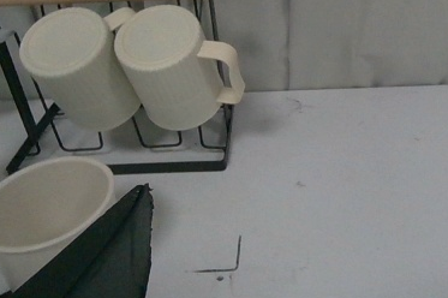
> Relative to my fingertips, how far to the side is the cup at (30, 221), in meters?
left: 0.213
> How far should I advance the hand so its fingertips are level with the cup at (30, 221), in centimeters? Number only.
19.2
